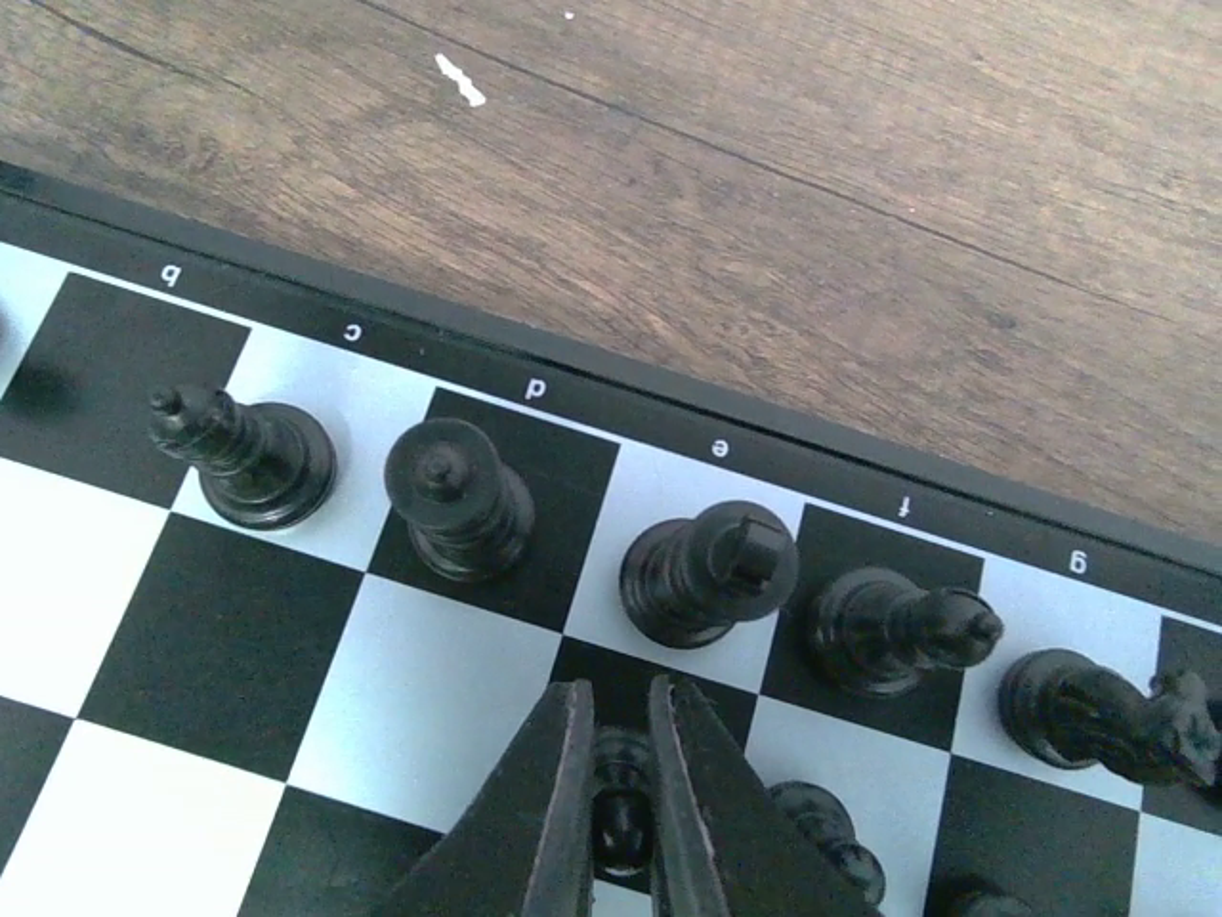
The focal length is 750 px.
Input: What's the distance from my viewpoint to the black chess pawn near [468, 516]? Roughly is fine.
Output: 8 cm.
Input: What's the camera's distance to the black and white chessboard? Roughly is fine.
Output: 11 cm.
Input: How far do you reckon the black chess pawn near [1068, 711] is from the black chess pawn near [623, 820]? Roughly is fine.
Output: 7 cm.
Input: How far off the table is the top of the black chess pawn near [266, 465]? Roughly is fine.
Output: 5 cm.
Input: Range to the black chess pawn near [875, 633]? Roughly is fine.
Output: 10 cm.
